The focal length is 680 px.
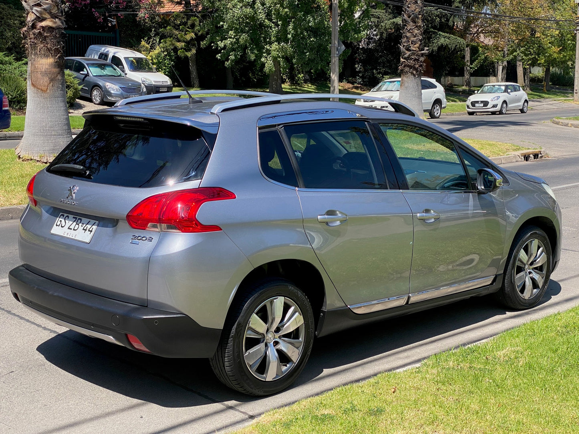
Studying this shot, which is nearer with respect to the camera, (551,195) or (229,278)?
(229,278)

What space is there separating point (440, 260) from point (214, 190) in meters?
1.99

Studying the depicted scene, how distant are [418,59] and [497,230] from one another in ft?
47.2

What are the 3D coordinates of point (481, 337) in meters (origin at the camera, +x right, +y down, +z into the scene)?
(1.51, 0.94, 5.32)

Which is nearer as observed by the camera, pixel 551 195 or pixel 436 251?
pixel 436 251

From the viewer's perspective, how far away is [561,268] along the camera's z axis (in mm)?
7504

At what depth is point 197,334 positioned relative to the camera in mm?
3799

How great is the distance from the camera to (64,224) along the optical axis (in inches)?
165

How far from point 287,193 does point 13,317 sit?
9.23ft

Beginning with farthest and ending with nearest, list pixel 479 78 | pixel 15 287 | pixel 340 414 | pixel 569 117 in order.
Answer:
1. pixel 479 78
2. pixel 569 117
3. pixel 15 287
4. pixel 340 414

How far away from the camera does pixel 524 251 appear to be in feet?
19.1

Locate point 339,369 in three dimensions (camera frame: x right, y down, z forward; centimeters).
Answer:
(34, 106, 470)

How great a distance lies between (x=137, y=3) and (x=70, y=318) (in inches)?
1281

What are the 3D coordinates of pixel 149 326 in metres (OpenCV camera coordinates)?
(-0.76, 0.60, 3.69)

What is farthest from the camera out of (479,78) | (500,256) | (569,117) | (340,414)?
(479,78)

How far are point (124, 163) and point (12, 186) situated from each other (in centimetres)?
747

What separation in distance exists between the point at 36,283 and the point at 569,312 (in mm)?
4120

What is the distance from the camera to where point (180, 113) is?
13.9 feet

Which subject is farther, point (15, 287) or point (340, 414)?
point (15, 287)

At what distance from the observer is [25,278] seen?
436 cm

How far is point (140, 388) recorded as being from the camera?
434 centimetres

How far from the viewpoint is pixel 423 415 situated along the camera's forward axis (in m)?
3.71

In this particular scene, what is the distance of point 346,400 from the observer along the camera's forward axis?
12.8 feet
